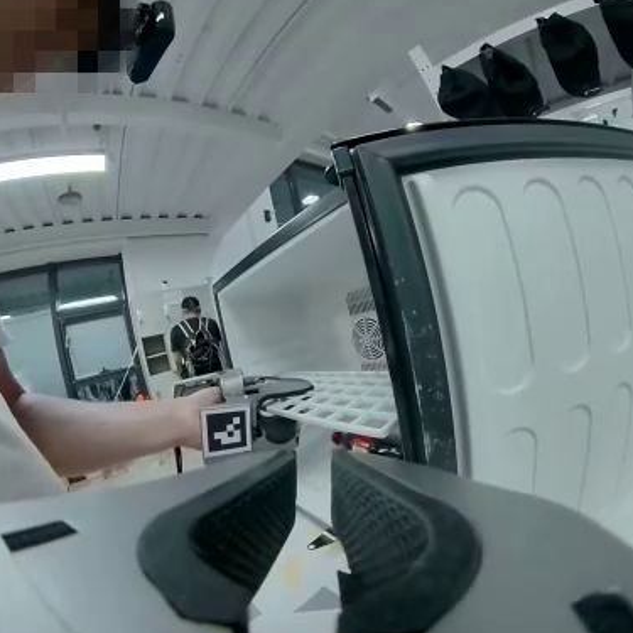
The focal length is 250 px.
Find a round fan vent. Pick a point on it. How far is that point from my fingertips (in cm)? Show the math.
Where the fingertips would meet: at (296, 447), depth: about 10.7 cm
Round fan vent: at (365, 330), depth: about 47.6 cm
Ahead = object depth - fingertip depth = 47.6 - 10.7 = 36.9 cm
Right of the fingertips: about 10.7 cm
Down from the fingertips: about -4.7 cm
Straight-line distance = sqrt(ahead^2 + right^2 + down^2) = sqrt(36.9^2 + 10.7^2 + (-4.7)^2) = 38.7 cm
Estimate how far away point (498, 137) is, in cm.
13.1
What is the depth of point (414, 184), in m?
0.14
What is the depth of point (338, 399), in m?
0.31
